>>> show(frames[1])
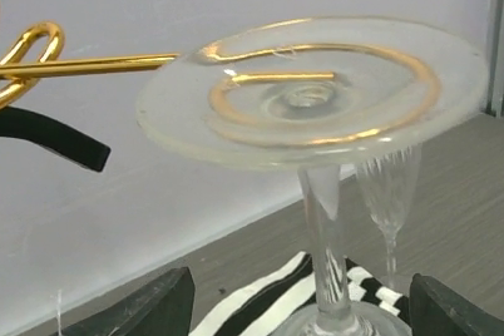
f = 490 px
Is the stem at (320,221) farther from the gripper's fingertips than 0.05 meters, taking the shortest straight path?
no
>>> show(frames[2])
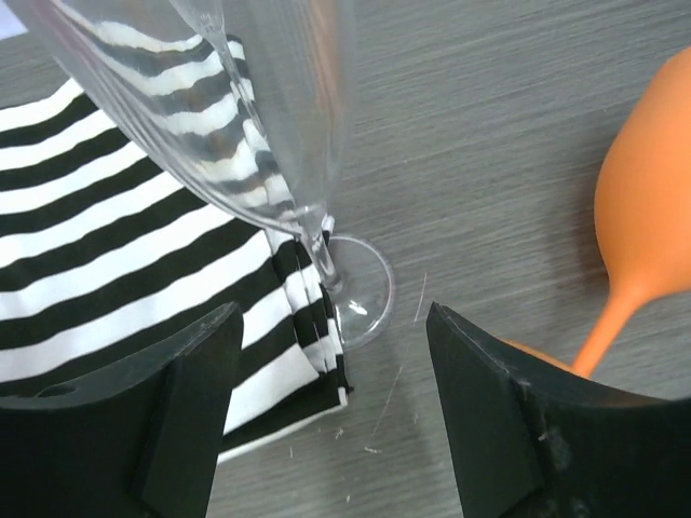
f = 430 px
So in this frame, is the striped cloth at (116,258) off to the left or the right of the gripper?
left
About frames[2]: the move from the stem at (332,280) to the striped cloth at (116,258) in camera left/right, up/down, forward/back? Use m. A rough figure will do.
left: 0.13 meters; up: 0.01 meters; forward: 0.04 meters
